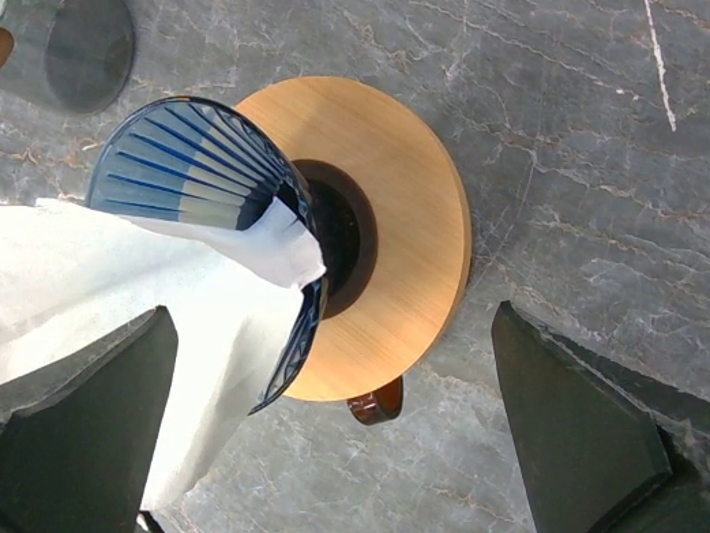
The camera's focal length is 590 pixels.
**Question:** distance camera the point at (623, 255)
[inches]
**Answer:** Roughly 10.3 in.

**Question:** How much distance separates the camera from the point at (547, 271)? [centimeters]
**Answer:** 27.5 cm or so.

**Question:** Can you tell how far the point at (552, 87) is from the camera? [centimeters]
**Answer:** Roughly 26.9 cm.

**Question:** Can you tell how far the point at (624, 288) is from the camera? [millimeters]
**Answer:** The point at (624, 288) sits about 262 mm away.

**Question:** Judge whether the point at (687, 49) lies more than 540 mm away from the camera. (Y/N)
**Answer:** N.

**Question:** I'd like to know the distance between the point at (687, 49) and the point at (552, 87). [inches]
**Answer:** Looks like 2.1 in.

